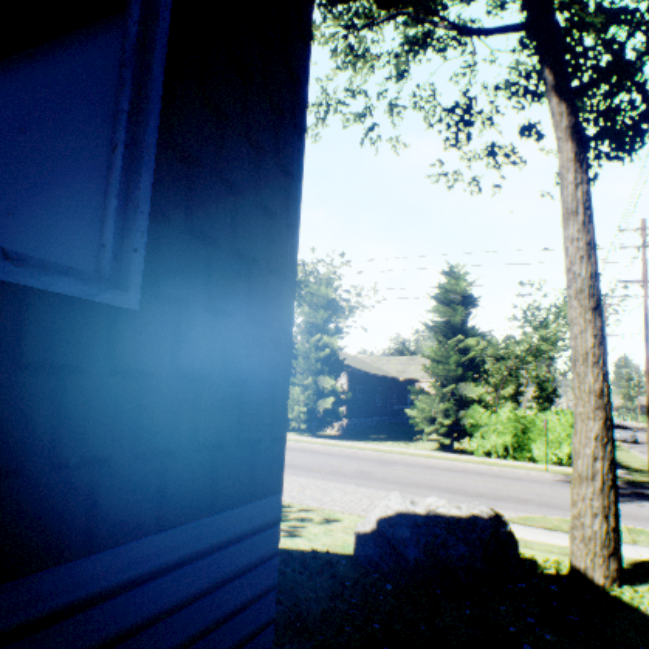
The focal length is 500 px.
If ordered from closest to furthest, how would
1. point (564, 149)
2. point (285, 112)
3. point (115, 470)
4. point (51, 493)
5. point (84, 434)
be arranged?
point (51, 493) → point (84, 434) → point (115, 470) → point (285, 112) → point (564, 149)

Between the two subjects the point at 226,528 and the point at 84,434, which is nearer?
the point at 84,434

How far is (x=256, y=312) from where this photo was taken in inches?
96.6

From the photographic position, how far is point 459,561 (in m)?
8.32

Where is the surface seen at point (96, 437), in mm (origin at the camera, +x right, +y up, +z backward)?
(-741, -366, -1561)

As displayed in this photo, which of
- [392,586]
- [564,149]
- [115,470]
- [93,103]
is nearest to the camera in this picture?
[115,470]

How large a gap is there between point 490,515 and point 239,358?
8353 mm

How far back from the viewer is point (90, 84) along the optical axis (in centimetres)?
357

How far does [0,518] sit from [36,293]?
61 centimetres

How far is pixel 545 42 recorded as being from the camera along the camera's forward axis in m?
10.00

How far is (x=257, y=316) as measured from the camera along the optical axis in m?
2.47

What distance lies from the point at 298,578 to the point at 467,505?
3.49 m

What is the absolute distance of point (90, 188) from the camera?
340cm

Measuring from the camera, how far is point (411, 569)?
26.8 feet

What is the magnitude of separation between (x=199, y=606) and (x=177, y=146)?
1.88m

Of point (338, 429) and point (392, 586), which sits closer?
point (392, 586)

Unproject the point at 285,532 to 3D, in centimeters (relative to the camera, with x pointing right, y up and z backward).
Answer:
(-87, -444, -1061)

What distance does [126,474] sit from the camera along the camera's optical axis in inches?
66.0

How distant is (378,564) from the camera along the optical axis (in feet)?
28.9

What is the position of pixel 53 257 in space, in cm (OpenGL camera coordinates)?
(-197, 48, -346)

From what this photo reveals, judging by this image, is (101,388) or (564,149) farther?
(564,149)

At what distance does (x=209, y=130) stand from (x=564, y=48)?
43.9 feet

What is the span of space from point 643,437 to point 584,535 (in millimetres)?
58706
